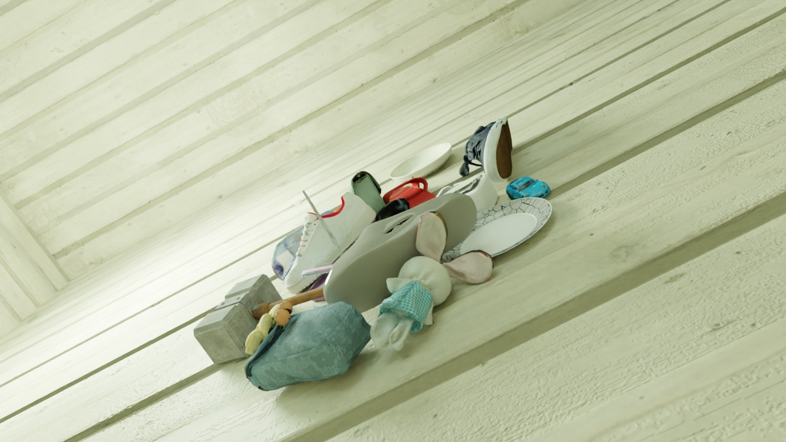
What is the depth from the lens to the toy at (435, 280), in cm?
78.4
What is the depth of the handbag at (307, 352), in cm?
78.9
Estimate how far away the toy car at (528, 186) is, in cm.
98.9
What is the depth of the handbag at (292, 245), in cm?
124.6
